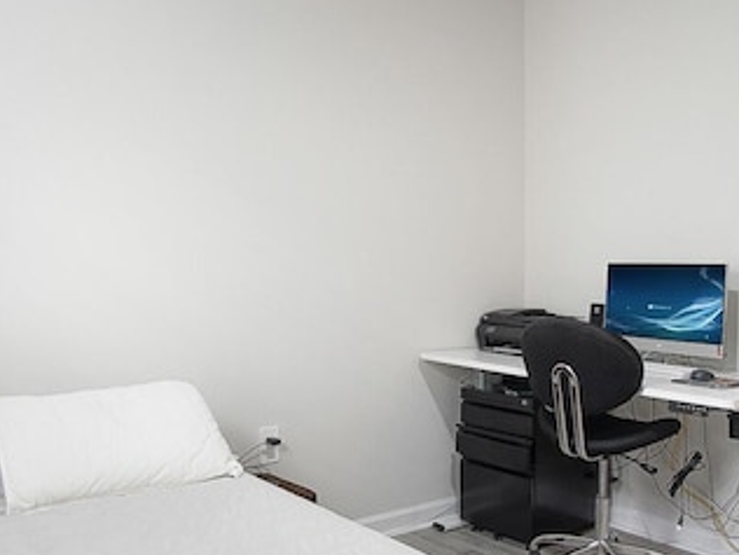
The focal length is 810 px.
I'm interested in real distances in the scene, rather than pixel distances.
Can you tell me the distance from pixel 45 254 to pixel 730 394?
7.73 feet

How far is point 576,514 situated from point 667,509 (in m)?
0.41

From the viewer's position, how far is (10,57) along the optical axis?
8.67 feet

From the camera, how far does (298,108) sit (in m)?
3.37

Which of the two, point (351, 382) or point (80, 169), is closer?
point (80, 169)

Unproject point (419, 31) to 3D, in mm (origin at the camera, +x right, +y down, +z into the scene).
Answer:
(236, -1158, 3768)

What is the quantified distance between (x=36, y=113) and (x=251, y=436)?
4.79 ft

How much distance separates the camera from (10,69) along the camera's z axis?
2.64 metres

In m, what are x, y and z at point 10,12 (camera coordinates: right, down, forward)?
(-1.20, -0.88, 2.64)

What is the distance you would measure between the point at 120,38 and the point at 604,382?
212cm

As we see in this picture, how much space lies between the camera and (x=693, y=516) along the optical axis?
3.52 m

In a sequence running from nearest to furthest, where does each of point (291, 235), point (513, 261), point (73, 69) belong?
point (73, 69)
point (291, 235)
point (513, 261)

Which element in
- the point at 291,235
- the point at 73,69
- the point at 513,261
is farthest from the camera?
the point at 513,261

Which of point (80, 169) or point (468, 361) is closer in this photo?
point (80, 169)

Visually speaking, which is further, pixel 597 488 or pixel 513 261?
pixel 513 261

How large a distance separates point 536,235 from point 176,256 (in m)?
1.97

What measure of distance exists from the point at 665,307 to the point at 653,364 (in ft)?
0.81

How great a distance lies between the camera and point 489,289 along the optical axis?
408cm

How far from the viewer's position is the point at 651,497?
3.70 meters

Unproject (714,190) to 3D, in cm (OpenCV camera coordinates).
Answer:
(146, -37, 344)

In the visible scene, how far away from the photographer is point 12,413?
2.37 metres

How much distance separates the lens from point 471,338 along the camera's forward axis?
13.2 feet

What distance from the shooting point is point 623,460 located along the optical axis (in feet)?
12.5
